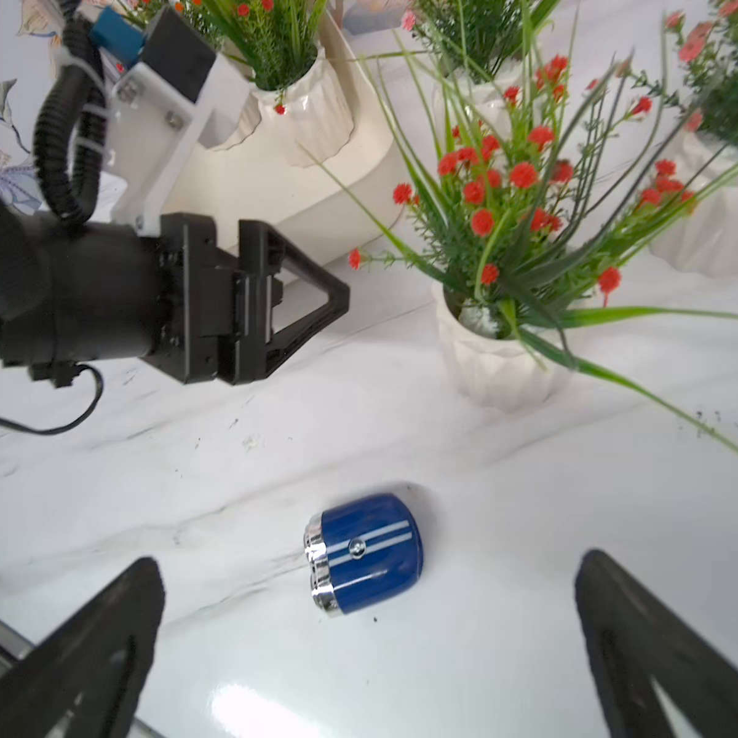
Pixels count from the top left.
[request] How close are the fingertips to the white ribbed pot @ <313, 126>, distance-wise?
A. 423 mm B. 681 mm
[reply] A
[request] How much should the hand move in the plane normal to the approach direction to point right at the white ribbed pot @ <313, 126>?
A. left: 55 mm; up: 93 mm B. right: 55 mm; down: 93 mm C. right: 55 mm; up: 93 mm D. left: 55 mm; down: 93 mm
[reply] A
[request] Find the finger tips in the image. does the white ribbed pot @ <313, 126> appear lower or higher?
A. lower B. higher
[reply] B
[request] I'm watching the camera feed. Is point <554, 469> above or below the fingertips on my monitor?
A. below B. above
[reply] B
